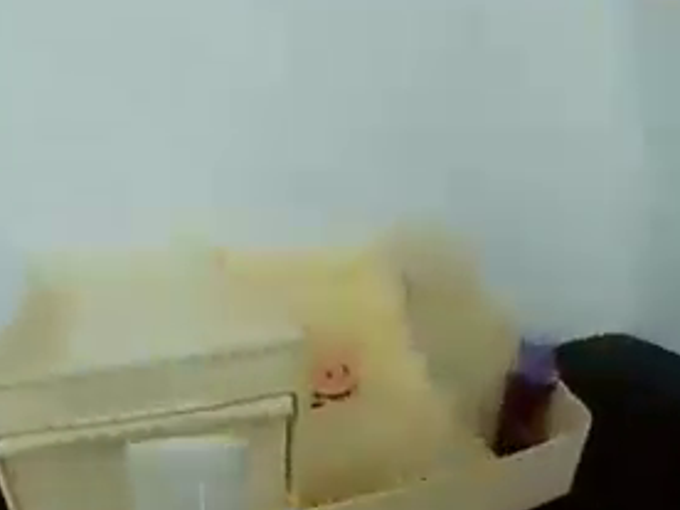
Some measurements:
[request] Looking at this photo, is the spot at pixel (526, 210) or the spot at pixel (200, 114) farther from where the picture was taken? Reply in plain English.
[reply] Between the spot at pixel (526, 210) and the spot at pixel (200, 114), the more distant from the lens is the spot at pixel (526, 210).
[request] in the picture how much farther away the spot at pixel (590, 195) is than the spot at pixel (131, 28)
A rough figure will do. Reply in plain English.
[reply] The difference in camera distance, the spot at pixel (590, 195) minus the spot at pixel (131, 28), is 0.22 meters.
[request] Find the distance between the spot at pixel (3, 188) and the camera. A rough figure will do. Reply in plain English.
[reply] From the viewpoint of this photo, the spot at pixel (3, 188) is 0.33 meters away.
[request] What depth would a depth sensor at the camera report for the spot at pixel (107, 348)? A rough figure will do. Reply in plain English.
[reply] In this image, the depth of the spot at pixel (107, 348) is roughly 0.20 meters.
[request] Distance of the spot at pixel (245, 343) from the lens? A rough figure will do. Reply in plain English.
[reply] The camera is separated from the spot at pixel (245, 343) by 0.20 meters.
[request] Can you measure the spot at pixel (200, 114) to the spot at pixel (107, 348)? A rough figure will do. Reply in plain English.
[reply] In the real scene, the spot at pixel (200, 114) and the spot at pixel (107, 348) are separated by 0.23 meters, point to point.
